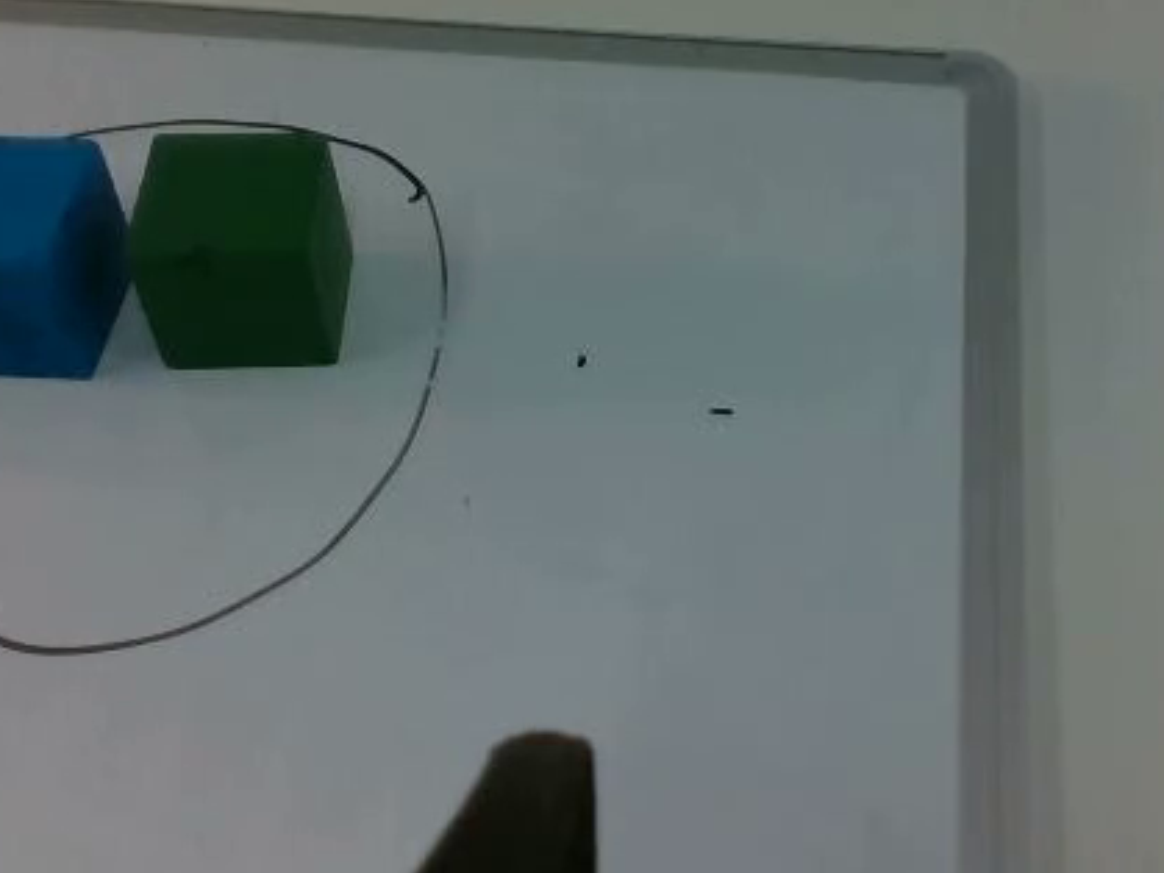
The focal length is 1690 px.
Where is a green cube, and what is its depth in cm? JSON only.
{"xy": [240, 248], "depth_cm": 45.4}
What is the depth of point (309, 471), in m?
0.469
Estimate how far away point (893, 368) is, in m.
0.488
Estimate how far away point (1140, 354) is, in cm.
49.3
